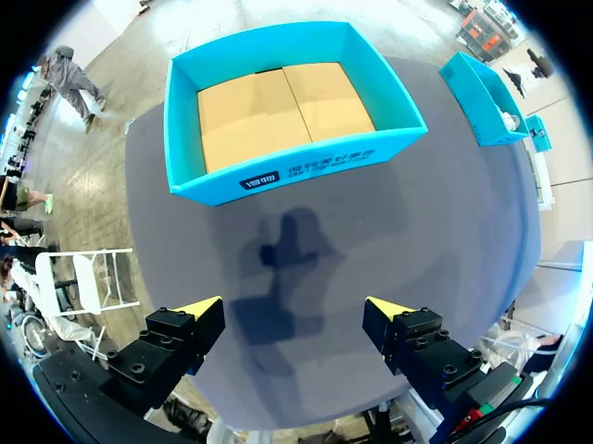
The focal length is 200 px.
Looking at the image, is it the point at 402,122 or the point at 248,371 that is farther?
the point at 248,371

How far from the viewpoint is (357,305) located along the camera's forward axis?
0.351 m

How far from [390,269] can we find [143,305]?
1717mm

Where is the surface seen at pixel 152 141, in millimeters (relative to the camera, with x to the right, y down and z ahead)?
(-338, -201, 343)

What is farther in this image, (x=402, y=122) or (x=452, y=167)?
(x=452, y=167)

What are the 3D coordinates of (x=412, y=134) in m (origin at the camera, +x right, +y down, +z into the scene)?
(0.170, -0.133, 0.223)

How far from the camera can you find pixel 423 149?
0.362 meters

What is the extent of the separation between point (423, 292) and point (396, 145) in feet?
1.056

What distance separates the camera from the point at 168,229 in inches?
13.49

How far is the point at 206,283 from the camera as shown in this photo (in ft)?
1.129

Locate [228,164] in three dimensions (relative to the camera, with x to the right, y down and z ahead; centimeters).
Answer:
(-12.7, -11.8, 34.6)

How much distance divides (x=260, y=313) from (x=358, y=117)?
44.3cm

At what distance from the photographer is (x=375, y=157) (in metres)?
0.314

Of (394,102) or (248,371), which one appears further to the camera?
(248,371)

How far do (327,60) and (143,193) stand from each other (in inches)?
21.11

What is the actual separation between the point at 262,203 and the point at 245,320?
0.231 m

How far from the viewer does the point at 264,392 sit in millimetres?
343

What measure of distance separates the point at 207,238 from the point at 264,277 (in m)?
0.131

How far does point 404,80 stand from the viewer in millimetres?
366

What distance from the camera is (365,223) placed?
13.95 inches

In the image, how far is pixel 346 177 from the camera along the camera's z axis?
0.355 m
